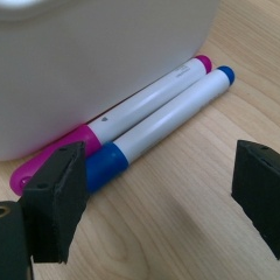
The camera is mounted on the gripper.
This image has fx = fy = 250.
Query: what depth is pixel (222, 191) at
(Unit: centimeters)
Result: Looks like 13.6 centimeters.
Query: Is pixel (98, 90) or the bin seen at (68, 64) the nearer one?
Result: That's the bin seen at (68, 64).
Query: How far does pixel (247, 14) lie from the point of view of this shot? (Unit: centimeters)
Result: About 20.0 centimeters from the camera.
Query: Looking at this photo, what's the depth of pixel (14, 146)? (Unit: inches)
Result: Close to 4.6 inches.
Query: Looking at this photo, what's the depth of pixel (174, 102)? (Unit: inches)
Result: 5.6 inches, roughly.
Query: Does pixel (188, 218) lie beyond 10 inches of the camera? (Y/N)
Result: N
